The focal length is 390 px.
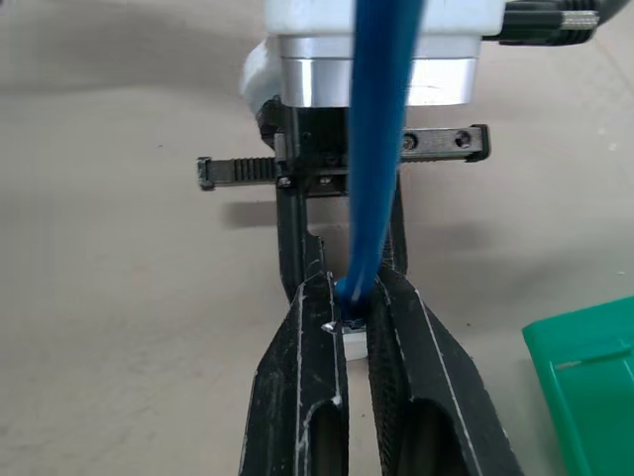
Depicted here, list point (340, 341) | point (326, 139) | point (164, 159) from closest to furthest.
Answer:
point (340, 341) → point (326, 139) → point (164, 159)

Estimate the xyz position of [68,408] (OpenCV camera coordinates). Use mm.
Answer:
(-84, 58, 133)

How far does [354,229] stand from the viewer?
7.0 cm

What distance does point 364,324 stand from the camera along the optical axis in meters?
0.092

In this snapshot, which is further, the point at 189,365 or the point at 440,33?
the point at 189,365

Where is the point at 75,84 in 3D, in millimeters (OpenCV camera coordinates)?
(-125, -82, 203)

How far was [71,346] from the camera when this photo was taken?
14.2cm

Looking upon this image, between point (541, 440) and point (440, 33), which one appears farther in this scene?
point (541, 440)

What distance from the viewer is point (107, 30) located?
22.4 centimetres

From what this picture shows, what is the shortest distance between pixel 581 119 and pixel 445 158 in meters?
0.122

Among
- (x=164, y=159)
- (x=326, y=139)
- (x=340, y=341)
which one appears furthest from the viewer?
(x=164, y=159)

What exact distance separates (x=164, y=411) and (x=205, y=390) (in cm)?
1.5

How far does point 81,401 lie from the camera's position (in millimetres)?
134

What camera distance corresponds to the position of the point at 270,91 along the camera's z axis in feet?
0.414

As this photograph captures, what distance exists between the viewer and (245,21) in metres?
0.235

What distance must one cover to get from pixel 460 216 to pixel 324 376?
13.5 centimetres

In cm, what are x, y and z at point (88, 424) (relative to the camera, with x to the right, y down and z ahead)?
(-7.6, 6.3, 13.1)

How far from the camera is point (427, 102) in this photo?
93mm

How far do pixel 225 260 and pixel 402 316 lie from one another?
105 millimetres

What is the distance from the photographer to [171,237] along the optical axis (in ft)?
0.543

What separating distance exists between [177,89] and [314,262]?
0.430 ft

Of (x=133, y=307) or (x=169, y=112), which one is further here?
(x=169, y=112)

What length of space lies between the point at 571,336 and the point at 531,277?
51 mm
